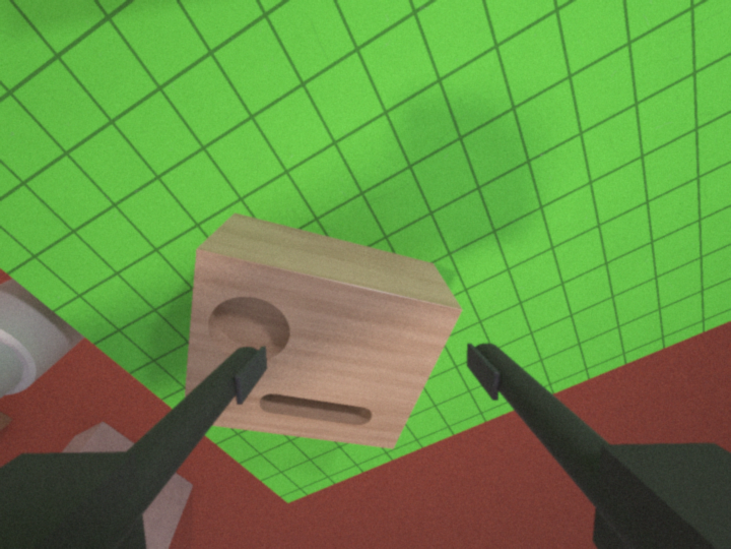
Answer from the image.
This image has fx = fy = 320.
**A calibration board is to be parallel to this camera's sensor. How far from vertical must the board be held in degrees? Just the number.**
63

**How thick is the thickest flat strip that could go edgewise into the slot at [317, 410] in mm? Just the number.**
22

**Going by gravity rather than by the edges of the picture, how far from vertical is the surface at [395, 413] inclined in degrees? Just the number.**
90

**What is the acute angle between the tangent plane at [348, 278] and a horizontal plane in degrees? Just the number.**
90

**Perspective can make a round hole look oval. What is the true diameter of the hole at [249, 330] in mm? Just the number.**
55

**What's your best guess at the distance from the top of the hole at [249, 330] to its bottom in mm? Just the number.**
15

